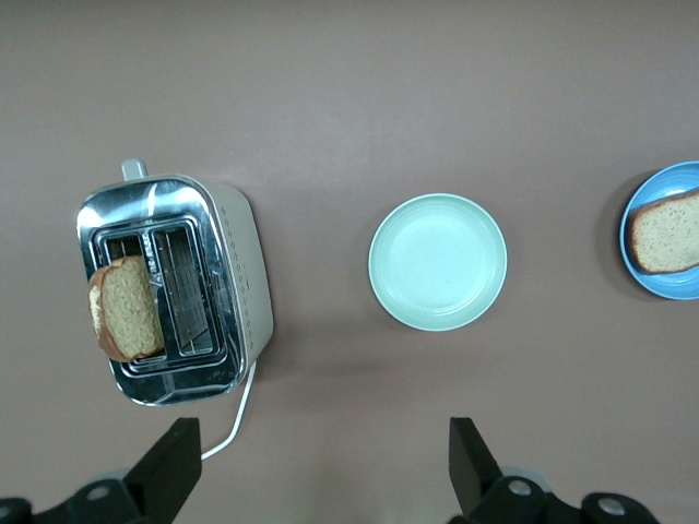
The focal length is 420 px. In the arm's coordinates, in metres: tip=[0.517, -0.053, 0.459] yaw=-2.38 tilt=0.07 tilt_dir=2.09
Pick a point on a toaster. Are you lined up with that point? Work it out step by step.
Toaster: pixel (192, 229)
Going straight down, the gripper lands at: (351, 259)
Offset right in the image ≈ -0.161 m
Offset up in the image ≈ 0.060 m
Image right, in the arm's axes = (cos(yaw), sin(yaw)) = (cos(-2.38), sin(-2.38)) = (-0.724, -0.690)
Image up, in the arm's axes = (-sin(yaw), cos(yaw)) = (0.690, -0.724)
Move = offset right × image right + offset up × image up = -0.161 × (-0.724, -0.690) + 0.060 × (0.690, -0.724) = (0.158, 0.068) m
New position = tip + move = (0.517, -0.053) + (0.158, 0.068) = (0.675, 0.015) m
Distance to move = √(0.158² + 0.068²) = 0.172 m
Lined up (within 0.02 m)? 0.172 ≥ 0.02, so no
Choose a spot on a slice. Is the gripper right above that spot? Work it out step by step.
Slice: pixel (122, 308)
Going straight down, the gripper lands at: (351, 259)
Offset right in the image ≈ -0.229 m
Offset up in the image ≈ -0.017 m
Image right, in the arm's axes = (cos(yaw), sin(yaw)) = (cos(-2.38), sin(-2.38)) = (-0.724, -0.690)
Image up, in the arm's axes = (-sin(yaw), cos(yaw)) = (0.690, -0.724)
Move = offset right × image right + offset up × image up = -0.229 × (-0.724, -0.690) + (-0.017) × (0.690, -0.724) = (0.154, 0.170) m
New position = tip + move = (0.517, -0.053) + (0.154, 0.170) = (0.671, 0.117) m
Distance to move = √(0.154² + 0.170²) = 0.229 m
Lined up (within 0.02 m)? 0.229 ≥ 0.02, so no
